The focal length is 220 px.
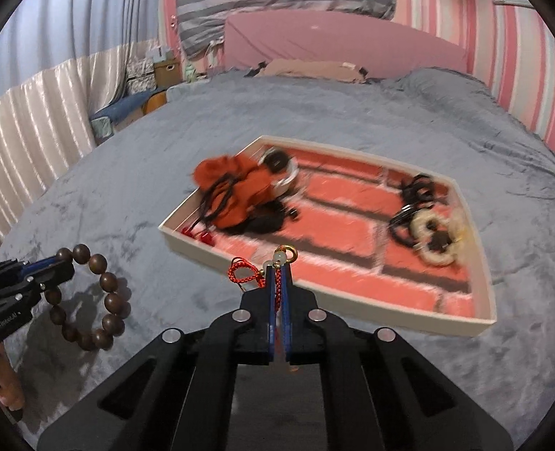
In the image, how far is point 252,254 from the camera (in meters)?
0.22

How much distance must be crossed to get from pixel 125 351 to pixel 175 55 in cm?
228.5

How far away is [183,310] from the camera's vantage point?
0.17 meters

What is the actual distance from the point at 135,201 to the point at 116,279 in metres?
0.16

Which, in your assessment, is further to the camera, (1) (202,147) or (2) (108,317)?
(1) (202,147)

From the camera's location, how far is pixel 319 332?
0.07 m

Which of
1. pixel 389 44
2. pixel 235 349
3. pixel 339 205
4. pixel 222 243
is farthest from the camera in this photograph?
pixel 389 44

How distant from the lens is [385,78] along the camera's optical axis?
1.22m

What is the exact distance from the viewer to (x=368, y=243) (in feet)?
0.74

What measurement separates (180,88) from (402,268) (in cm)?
188.5

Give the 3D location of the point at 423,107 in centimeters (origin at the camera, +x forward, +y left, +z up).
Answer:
(76.8, -68.8, 54.4)

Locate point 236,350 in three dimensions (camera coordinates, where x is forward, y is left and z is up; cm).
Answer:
(6.5, 1.4, -4.2)

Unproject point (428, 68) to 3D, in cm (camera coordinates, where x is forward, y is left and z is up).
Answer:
(99.0, -106.7, 108.7)

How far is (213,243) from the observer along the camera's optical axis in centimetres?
22.6

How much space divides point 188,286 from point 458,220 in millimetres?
283

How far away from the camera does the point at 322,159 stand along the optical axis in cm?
33.9

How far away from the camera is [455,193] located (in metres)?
0.25

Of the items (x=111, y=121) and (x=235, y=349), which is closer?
(x=235, y=349)

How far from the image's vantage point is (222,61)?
144.9cm

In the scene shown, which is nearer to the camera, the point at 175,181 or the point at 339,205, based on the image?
the point at 339,205

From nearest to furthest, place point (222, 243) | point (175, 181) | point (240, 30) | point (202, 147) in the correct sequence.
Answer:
1. point (222, 243)
2. point (175, 181)
3. point (202, 147)
4. point (240, 30)

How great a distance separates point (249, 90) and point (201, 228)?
2.579 ft

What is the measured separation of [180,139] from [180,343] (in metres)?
0.49
